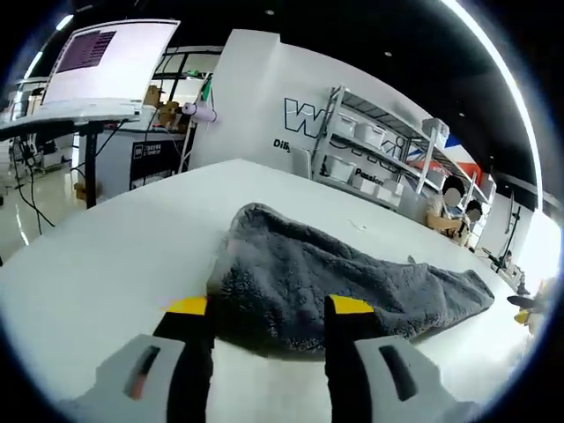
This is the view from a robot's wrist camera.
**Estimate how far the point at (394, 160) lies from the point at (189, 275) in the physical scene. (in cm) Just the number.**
251.6

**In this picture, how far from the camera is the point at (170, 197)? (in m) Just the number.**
0.271

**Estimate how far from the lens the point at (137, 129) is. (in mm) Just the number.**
1257

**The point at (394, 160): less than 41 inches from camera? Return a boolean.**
False

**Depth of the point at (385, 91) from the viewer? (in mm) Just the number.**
2196

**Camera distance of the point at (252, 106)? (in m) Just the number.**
2.206

